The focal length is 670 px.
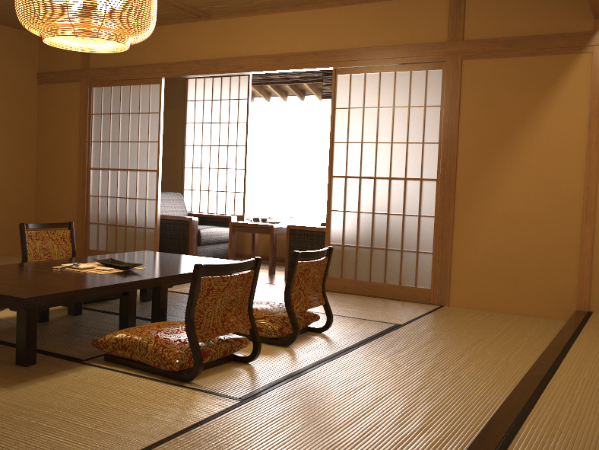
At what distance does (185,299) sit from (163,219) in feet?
7.30

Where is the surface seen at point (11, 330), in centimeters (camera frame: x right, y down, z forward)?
(-169, 62, 388)

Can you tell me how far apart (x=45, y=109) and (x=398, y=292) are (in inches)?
179

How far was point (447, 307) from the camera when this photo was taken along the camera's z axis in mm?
5362

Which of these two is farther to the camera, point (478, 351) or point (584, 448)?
point (478, 351)

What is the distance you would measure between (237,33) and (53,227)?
8.20ft

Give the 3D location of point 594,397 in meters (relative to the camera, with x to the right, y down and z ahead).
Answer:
(1.21, 0.71, 2.85)

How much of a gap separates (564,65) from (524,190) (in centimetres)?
95

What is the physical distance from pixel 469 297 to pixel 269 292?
1.62 meters

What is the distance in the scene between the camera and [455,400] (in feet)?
9.89

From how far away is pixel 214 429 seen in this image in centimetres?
249

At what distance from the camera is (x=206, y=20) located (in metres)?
6.42

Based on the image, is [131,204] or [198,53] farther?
[131,204]

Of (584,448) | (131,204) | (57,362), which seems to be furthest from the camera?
(131,204)

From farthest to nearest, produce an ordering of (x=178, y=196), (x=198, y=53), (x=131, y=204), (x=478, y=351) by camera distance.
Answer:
(x=131, y=204), (x=178, y=196), (x=198, y=53), (x=478, y=351)

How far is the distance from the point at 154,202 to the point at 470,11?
5731 millimetres

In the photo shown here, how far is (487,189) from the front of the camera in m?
5.27

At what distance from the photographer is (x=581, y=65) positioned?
16.2 feet

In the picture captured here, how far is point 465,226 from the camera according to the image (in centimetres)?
535

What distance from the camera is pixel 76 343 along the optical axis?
3.64 meters

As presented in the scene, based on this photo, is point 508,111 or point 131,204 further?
point 131,204

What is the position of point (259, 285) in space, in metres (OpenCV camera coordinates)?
(-0.36, 0.54, 6.07)

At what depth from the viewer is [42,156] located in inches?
297
